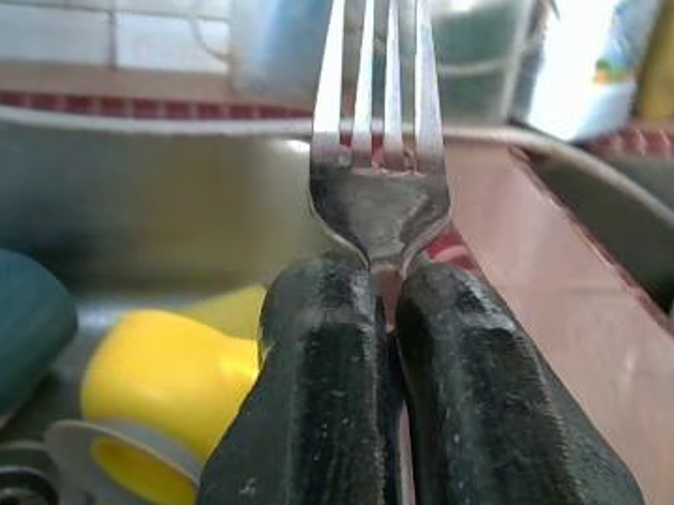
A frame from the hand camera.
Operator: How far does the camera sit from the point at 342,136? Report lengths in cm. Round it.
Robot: 14
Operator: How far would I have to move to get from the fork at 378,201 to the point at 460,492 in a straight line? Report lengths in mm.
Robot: 70
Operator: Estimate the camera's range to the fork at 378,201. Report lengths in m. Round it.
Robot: 0.13
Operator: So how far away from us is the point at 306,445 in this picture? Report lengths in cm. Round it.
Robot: 6
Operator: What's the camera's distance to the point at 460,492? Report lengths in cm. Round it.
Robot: 6
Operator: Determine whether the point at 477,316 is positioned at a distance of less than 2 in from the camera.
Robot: No.
